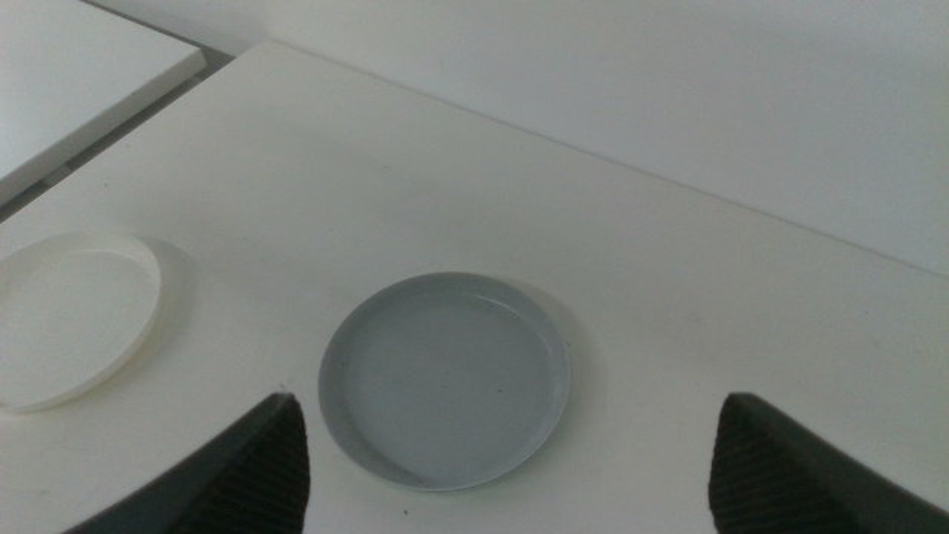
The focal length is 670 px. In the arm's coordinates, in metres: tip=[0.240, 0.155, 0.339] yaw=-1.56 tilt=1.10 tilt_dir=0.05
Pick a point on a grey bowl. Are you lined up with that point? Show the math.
Grey bowl: at (444, 377)
Where the gripper would land if lowered vertically: below the image
Offset right in the image ≈ -0.055 m
Offset up in the image ≈ 0.230 m
Image right, in the arm's axes = (cos(yaw), sin(yaw)) = (cos(-1.56), sin(-1.56)) = (0.011, -1.000)
Image up, in the arm's axes = (-sin(yaw), cos(yaw)) = (1.000, 0.011)
Move = offset right · image right + offset up · image up = -0.055 · (0.011, -1.000) + 0.230 · (1.000, 0.011) = (0.229, 0.058) m
New position = tip + move = (0.240, 0.155) + (0.229, 0.058) = (0.469, 0.213) m
Distance to move = √(0.229² + 0.058²) = 0.236 m
Lined up (within 0.02 m)? 0.236 ≥ 0.02, so no
